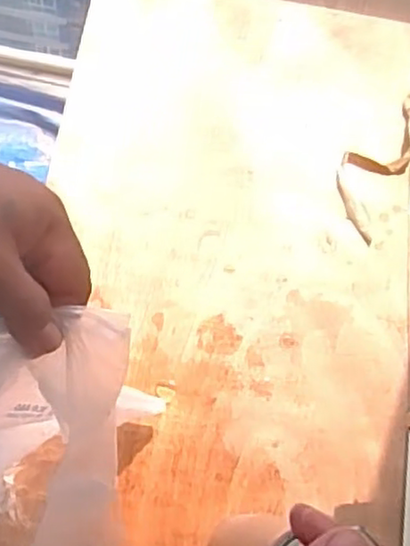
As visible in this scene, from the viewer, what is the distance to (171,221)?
73.0 centimetres

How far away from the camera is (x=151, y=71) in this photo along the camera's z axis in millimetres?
800

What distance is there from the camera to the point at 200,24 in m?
0.814

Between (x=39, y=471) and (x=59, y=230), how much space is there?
352 millimetres

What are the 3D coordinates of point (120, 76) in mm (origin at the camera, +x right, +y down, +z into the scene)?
(-101, -237, 797)

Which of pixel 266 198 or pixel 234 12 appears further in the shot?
pixel 234 12

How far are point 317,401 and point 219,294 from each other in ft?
0.469

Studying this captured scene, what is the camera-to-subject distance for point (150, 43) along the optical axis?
810 mm

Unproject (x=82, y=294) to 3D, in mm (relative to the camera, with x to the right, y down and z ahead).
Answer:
(-62, 10, 338)

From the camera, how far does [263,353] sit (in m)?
0.681

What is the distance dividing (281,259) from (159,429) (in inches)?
8.53

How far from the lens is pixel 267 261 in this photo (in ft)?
2.336

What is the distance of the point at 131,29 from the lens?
811 millimetres

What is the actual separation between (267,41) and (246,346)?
381 mm

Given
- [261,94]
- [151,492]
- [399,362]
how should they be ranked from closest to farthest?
1. [151,492]
2. [399,362]
3. [261,94]

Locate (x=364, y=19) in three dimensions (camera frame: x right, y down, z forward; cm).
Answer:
(19.7, -31.8, 84.7)

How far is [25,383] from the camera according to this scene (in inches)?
16.37

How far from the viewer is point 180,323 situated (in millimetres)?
682

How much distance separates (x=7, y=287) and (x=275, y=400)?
418mm

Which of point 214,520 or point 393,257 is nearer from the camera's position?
point 214,520

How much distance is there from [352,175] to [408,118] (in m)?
0.097

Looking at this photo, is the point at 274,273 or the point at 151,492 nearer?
the point at 151,492

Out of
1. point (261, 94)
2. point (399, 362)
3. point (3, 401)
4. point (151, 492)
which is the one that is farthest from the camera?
point (261, 94)
